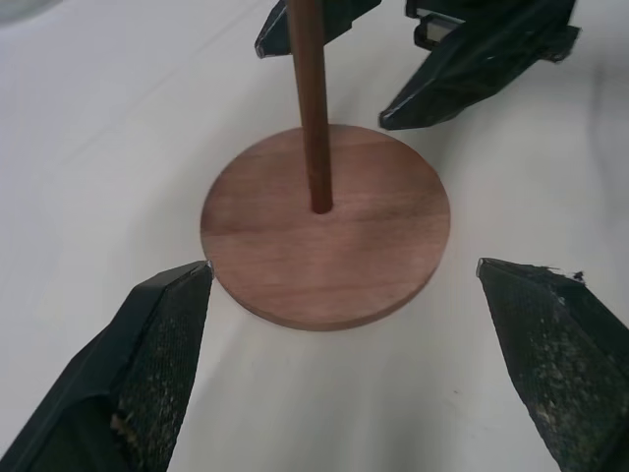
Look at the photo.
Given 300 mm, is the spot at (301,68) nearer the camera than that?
Yes.
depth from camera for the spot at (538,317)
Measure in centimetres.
7.7 cm.
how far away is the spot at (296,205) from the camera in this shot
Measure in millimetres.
193 mm.
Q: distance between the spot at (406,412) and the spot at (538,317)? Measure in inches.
3.7 in.
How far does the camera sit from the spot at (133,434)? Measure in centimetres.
6.0 cm.
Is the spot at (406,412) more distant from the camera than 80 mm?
Yes.
